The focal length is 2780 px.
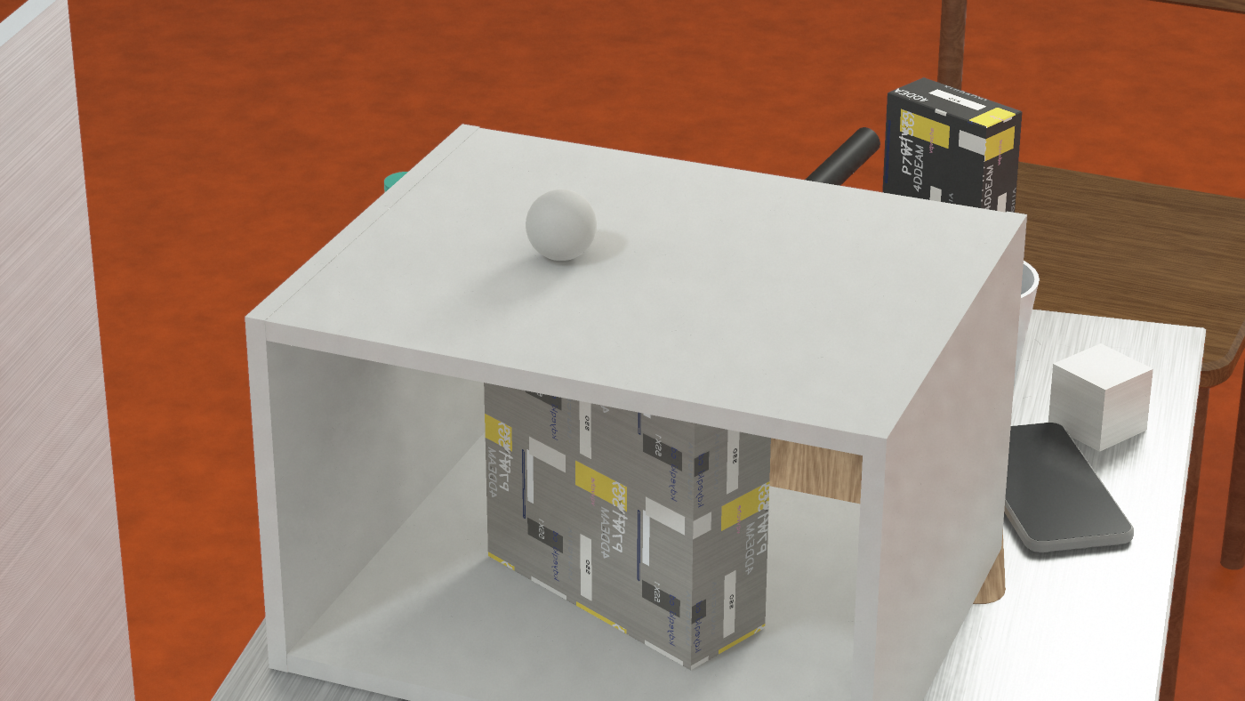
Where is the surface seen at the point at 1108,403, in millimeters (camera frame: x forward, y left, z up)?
(1811, -317, -34)

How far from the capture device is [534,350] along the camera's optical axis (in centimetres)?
146.2

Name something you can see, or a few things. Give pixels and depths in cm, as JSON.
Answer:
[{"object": "block", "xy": [1100, 397], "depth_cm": 180.9}, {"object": "phone", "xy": [1058, 494], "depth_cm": 176.0}]

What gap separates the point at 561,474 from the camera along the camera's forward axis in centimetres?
160.4

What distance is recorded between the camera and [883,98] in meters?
4.536

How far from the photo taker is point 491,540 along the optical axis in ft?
5.502

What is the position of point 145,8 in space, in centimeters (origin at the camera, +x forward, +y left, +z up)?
(489.2, 84.0, 60.2)

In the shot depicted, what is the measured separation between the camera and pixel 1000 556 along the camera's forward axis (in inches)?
67.30

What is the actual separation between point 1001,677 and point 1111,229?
149.2 cm

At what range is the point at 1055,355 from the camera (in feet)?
6.380

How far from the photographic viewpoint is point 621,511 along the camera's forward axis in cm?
157.5

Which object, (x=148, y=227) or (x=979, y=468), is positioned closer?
(x=979, y=468)

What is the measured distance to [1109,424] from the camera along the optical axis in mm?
1821

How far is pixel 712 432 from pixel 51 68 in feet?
2.567

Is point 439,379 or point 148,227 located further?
point 148,227

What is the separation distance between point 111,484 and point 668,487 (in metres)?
0.874

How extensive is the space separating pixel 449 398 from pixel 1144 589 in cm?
44.6

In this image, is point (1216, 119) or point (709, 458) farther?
point (1216, 119)
